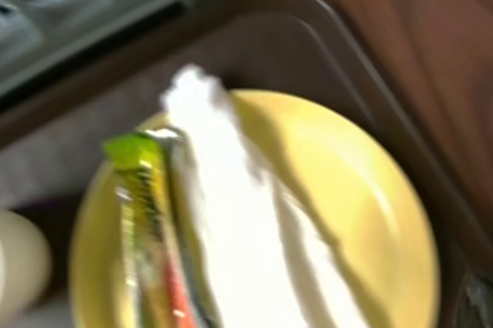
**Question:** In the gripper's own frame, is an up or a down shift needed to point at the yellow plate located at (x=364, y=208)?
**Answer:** down

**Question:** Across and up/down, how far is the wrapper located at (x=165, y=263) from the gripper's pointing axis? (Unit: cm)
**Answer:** left: 2.3, then down: 9.9

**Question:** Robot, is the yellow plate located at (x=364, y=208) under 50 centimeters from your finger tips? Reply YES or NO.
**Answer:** YES.

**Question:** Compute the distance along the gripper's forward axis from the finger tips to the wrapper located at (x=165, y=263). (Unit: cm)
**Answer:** 13.3

